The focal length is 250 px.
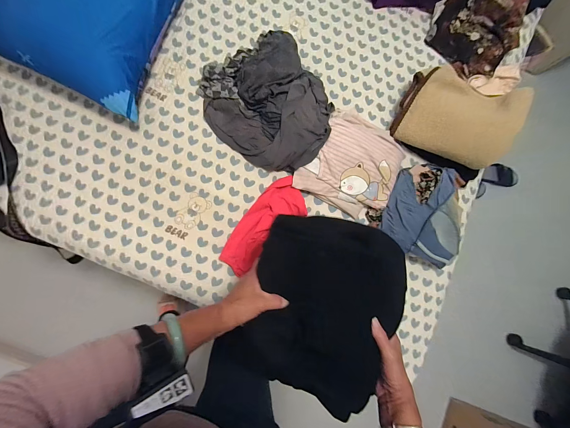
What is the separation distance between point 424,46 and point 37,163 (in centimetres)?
125.7

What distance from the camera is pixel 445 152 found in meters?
0.738

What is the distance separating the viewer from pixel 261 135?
2.398 feet

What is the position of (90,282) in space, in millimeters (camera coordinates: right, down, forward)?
(-1188, 416, 1524)

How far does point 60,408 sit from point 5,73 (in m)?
0.949

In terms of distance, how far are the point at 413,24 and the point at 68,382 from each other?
123.4 cm

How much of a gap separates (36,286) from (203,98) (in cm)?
144.3

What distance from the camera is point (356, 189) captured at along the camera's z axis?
73.8 centimetres

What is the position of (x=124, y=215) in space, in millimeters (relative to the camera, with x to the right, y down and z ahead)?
(-442, 3, 689)

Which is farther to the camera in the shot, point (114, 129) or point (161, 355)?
point (114, 129)

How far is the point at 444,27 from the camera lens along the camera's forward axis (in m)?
0.837

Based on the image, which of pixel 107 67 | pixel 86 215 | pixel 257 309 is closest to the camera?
pixel 257 309

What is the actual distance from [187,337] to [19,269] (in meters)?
1.556

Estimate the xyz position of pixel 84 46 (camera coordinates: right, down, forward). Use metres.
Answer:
(-0.478, -0.397, 0.594)

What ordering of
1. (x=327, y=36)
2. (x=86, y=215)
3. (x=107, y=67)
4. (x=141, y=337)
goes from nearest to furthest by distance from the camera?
(x=141, y=337) < (x=107, y=67) < (x=86, y=215) < (x=327, y=36)

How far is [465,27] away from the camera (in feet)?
2.771

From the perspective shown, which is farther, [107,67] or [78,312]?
[78,312]

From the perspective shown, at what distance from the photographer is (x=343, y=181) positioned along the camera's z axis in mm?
741

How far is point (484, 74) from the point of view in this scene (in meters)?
0.842

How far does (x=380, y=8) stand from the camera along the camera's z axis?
2.863 feet

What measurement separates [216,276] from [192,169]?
31.2 centimetres

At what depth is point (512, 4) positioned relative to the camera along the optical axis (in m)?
0.831
